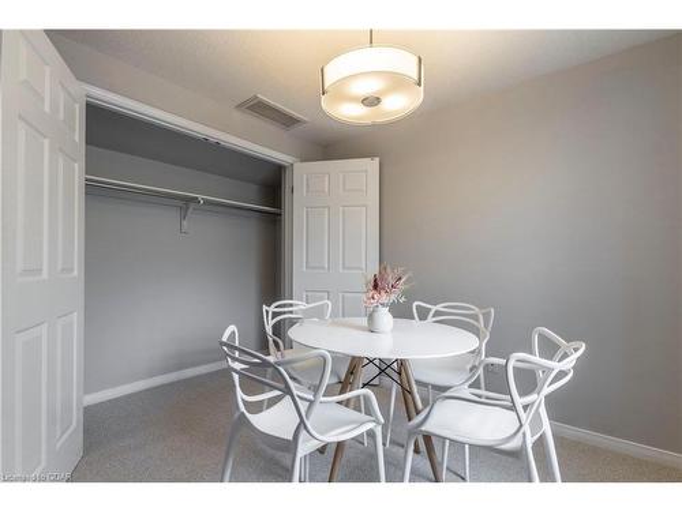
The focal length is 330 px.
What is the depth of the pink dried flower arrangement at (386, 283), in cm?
176.4
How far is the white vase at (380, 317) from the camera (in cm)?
178.4
